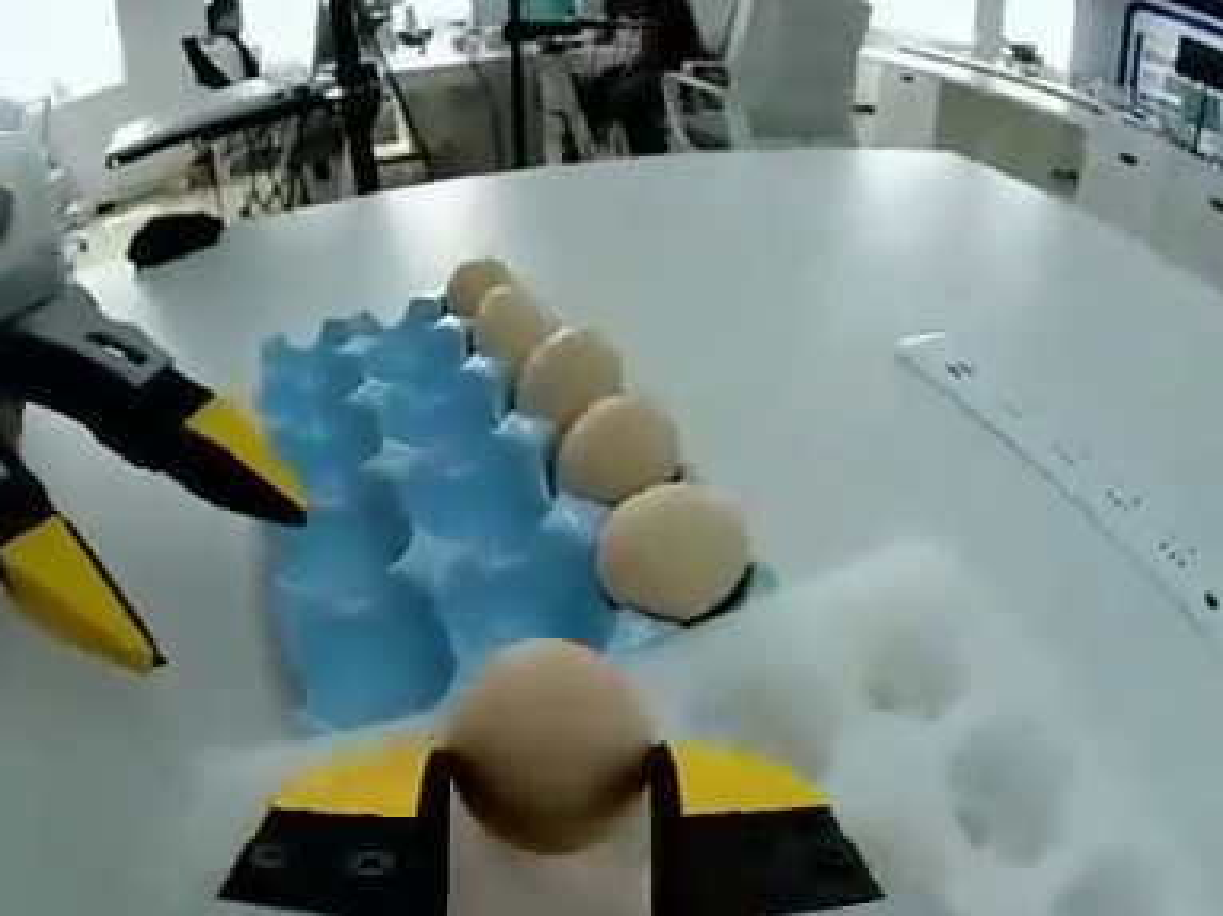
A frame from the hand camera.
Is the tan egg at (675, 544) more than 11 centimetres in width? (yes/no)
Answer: no
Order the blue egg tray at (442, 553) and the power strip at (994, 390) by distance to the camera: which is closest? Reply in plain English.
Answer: Between the power strip at (994, 390) and the blue egg tray at (442, 553), the nearer to the camera turns out to be the blue egg tray.
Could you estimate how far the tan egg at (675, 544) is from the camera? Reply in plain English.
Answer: In this image, the depth of the tan egg at (675, 544) is roughly 7.2 inches.
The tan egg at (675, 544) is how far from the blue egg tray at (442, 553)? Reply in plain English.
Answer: In the real scene, the blue egg tray at (442, 553) and the tan egg at (675, 544) are separated by 2.7 inches, point to point.
